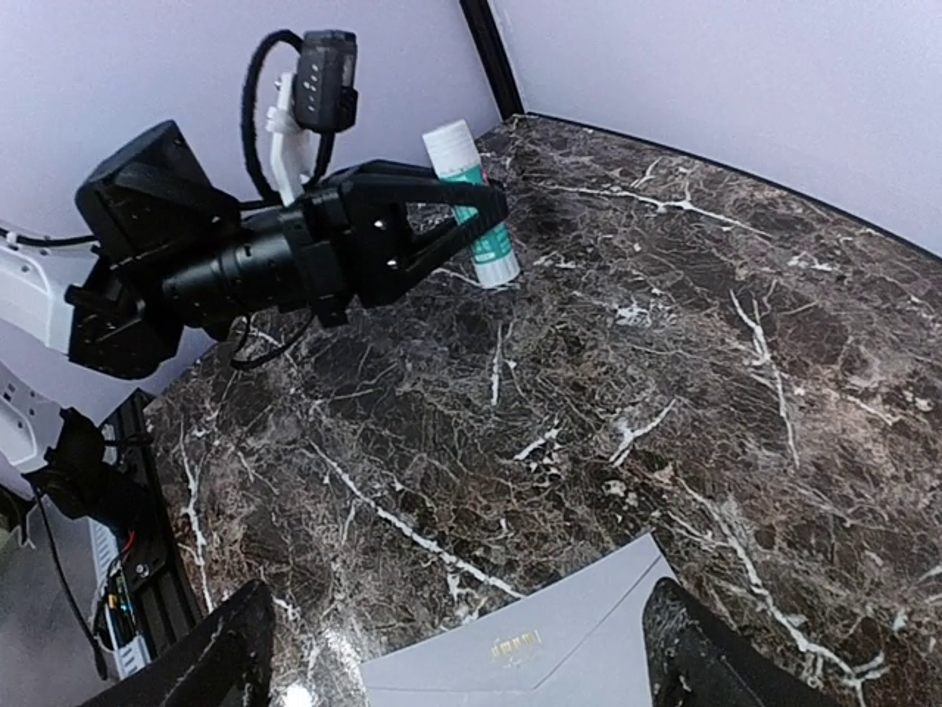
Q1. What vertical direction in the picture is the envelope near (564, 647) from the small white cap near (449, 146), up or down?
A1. down

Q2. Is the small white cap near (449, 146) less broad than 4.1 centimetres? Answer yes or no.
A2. yes

